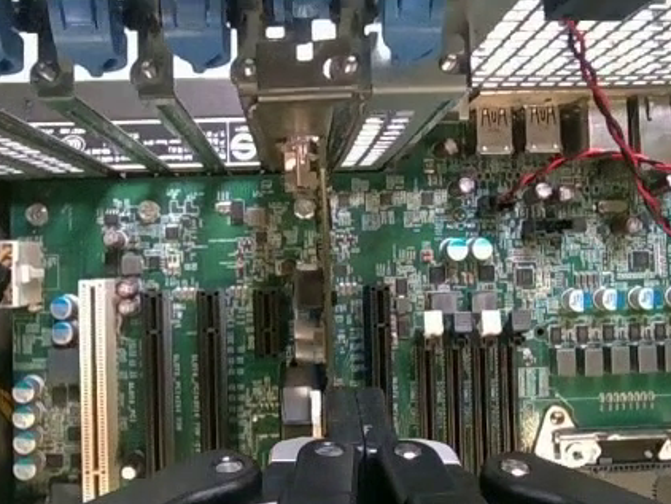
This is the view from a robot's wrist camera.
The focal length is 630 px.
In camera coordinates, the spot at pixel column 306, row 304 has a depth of 18cm.
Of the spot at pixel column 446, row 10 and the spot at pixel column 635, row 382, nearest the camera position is the spot at pixel column 446, row 10.
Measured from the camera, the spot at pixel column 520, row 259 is 24cm away.
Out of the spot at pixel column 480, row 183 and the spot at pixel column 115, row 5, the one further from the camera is the spot at pixel column 480, row 183.
